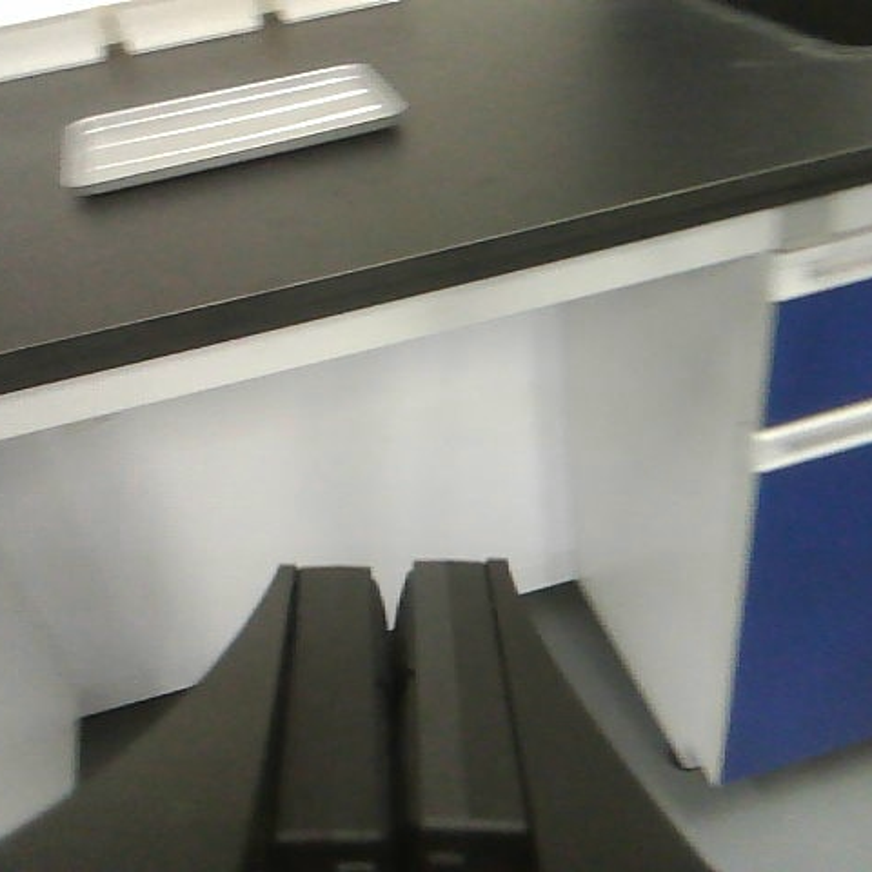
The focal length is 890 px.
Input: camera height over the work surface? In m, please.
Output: 0.231 meters
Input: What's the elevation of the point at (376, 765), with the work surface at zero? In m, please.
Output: 0.154 meters
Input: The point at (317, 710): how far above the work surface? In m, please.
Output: 0.152 meters
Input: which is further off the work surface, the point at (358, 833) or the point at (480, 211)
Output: the point at (358, 833)
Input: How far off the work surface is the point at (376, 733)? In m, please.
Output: 0.152 meters
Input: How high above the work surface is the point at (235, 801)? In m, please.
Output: 0.164 meters
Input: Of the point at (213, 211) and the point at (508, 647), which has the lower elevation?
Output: the point at (213, 211)
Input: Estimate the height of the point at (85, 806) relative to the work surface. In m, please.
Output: 0.166 meters
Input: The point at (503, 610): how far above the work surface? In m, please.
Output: 0.146 meters
